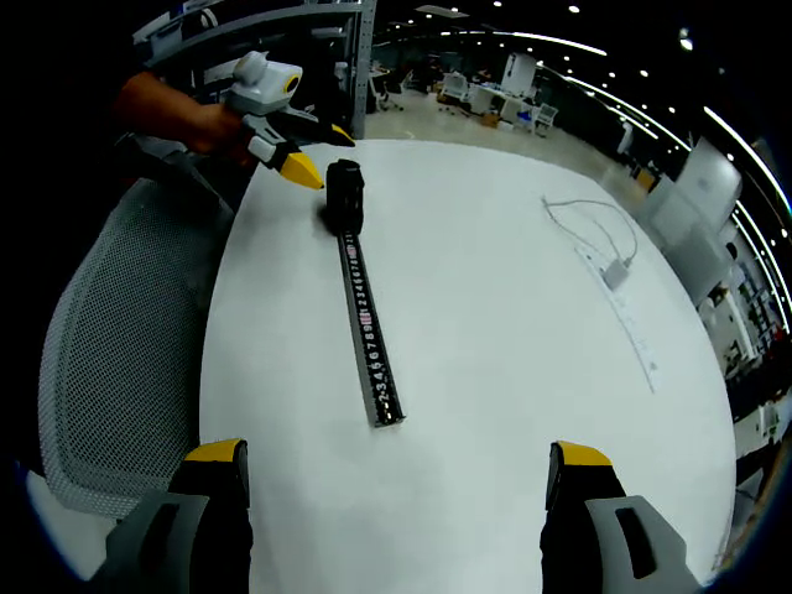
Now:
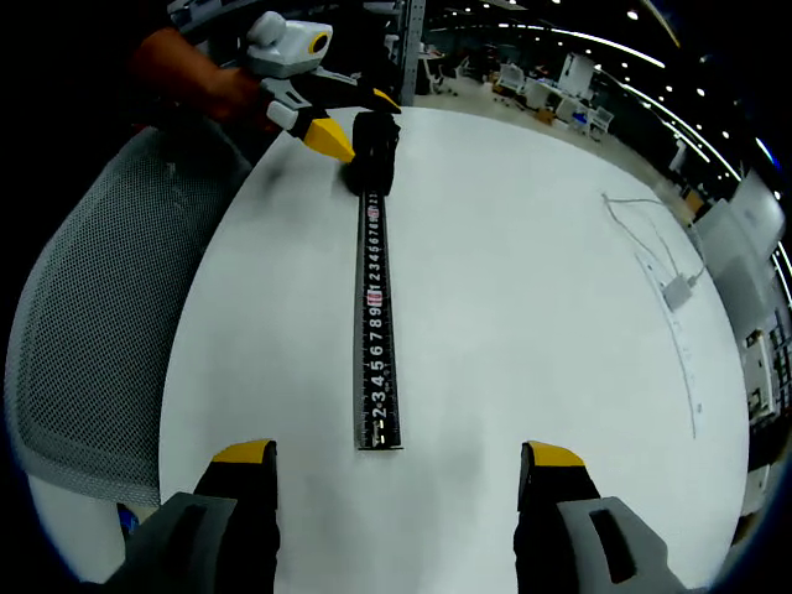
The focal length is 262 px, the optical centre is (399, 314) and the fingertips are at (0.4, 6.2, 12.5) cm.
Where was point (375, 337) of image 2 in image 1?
[371, 346]
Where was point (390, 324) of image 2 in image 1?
[380, 337]
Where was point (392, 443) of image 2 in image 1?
[397, 416]
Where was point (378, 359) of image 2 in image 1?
[376, 361]
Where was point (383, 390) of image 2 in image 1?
[383, 382]
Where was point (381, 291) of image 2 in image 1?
[369, 312]
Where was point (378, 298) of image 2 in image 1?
[368, 318]
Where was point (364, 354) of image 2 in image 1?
[366, 359]
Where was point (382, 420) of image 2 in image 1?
[386, 402]
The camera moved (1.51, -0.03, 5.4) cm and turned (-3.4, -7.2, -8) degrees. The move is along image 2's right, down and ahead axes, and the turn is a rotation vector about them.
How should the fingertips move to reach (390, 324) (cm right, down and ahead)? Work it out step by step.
Same point in image 1: (380, 337)
Lens distortion: small
Without the rotation = (380, 337) rotated by (3.4, 7.2, 8) degrees = (411, 321)
Shift in x = 411 − 390 = 21 px
Pixels from centre = 411 − 399 = 12 px
Depth = (focal length × move right − pixels from centre × move ahead) / shift = (262 × 1.51 − 12 × 5.4) / 21 = (395.62 − 64.8) / 21 = 330.82 / 21 = 15.8 cm
Right of the camera = (x − centre x) × depth / focal length = (390 − 399) × 15.8 / 262 = -0.5 cm
Down from the camera = (y − centre y) × depth / focal length = (324 − 314) × 15.8 / 262 = 0.6 cm
Offset = (right, down, depth) − fingertips = (-0.5, 0.6, 15.8) − (0.4, 6.2, 12.5) = (-0.9, -5.6, 3.3) cm
If I closed now, would that point be between the fingertips? no
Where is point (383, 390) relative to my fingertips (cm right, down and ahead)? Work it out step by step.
Same point in image 1: (383, 382)
Lens distortion: small
Without the rotation = (383, 382) rotated by (3.4, 7.2, 8) degrees = (408, 365)
Shift in x = 408 − 383 = 25 px
Pixels from centre = 408 − 399 = 9 px
Depth = (focal length × move right − pixels from centre × move ahead) / shift = (262 × 1.51 − 9 × 5.4) / 25 = (395.62 − 48.6) / 25 = 347.02 / 25 = 13.9 cm
Right of the camera = (x − centre x) × depth / focal length = (383 − 399) × 13.9 / 262 = -0.8 cm
Down from the camera = (y − centre y) × depth / focal length = (390 − 314) × 13.9 / 262 = 4.0 cm
Offset = (right, down, depth) − fingertips = (-0.8, 4.0, 13.9) − (0.4, 6.2, 12.5) = (-1.2, -2.2, 1.4) cm
If I closed now, would that point be between the fingertips? no
